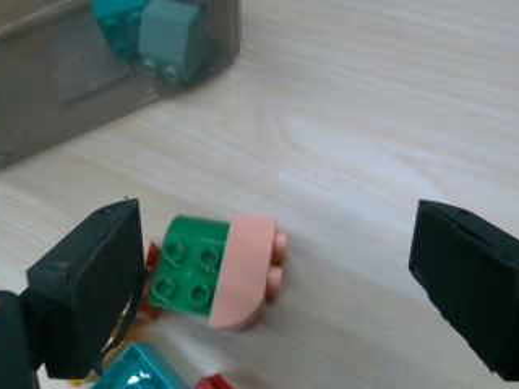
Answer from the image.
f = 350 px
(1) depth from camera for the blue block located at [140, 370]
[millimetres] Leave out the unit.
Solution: 152
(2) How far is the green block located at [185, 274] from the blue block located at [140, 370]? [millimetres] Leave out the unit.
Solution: 45
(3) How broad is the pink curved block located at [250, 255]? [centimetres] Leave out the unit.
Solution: 2.3
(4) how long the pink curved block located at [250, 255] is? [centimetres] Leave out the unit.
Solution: 4.5
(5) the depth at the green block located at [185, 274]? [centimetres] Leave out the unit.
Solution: 15.5
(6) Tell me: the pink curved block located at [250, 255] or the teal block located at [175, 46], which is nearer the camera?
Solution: pink curved block
